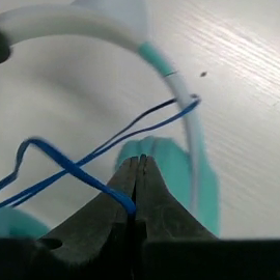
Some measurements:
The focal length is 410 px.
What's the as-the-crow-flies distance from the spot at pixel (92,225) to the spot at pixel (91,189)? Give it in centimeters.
26.6 centimeters

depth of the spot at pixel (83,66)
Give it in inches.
13.6 inches

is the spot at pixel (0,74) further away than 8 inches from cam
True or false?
true

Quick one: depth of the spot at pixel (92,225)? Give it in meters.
0.087 meters

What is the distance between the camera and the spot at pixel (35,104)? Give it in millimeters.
346 millimeters

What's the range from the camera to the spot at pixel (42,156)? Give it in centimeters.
34.8 centimeters

